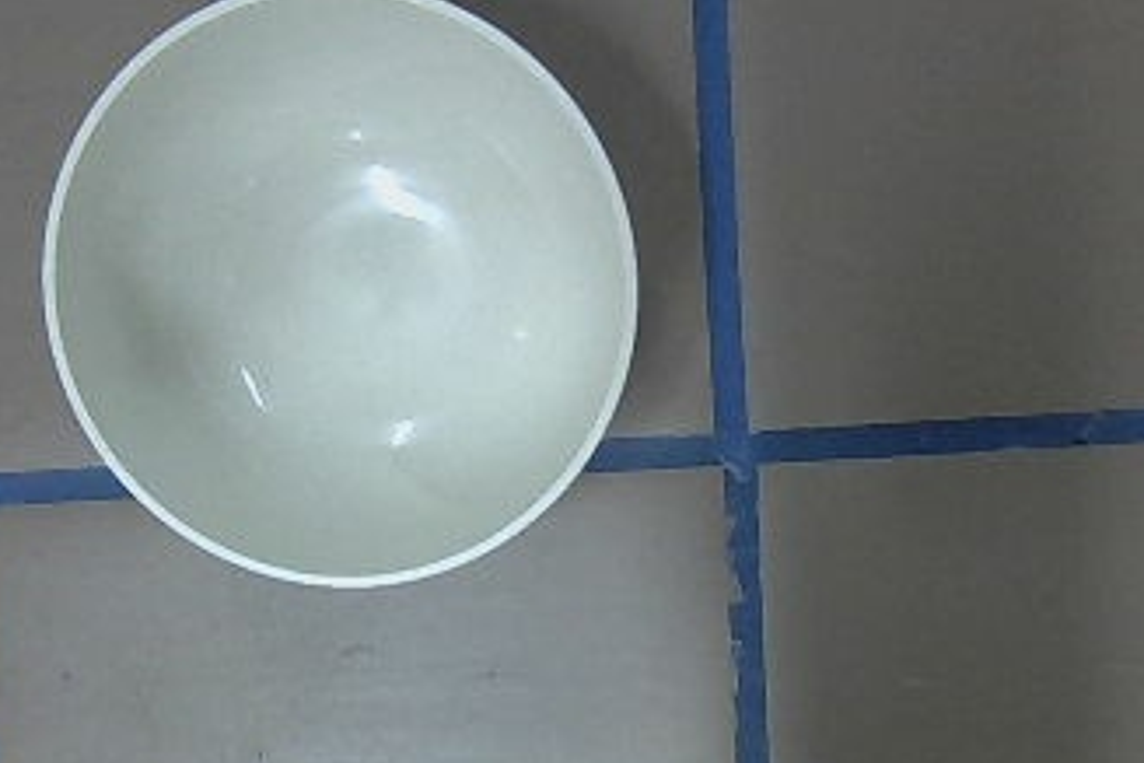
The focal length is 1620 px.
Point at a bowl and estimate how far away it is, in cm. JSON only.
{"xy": [341, 285], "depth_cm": 47.5}
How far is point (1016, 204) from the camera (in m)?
0.471
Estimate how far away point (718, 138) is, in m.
0.471
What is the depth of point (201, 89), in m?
0.419
